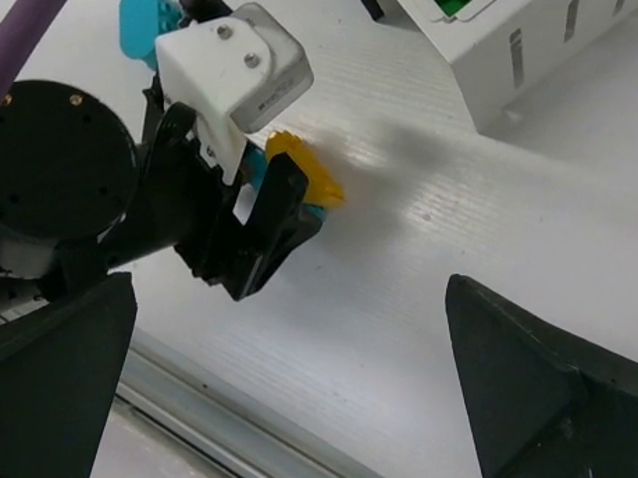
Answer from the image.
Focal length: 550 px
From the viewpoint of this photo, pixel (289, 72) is 22.4 centimetres away.
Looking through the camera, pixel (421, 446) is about 35.9 centimetres away.
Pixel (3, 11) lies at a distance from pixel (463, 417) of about 55.1 centimetres.
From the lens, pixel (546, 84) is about 33.9 centimetres away.
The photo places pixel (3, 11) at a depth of 51.8 centimetres.
